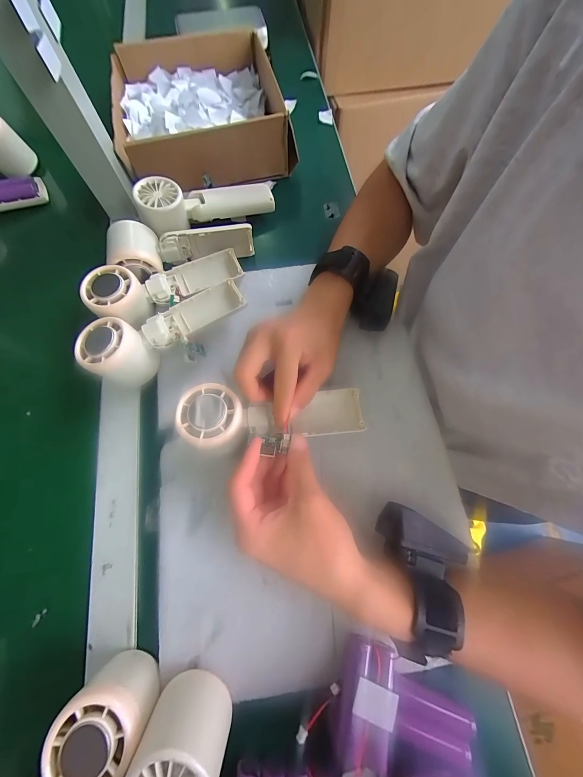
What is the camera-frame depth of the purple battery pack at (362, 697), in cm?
21.2
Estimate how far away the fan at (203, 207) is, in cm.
35.3
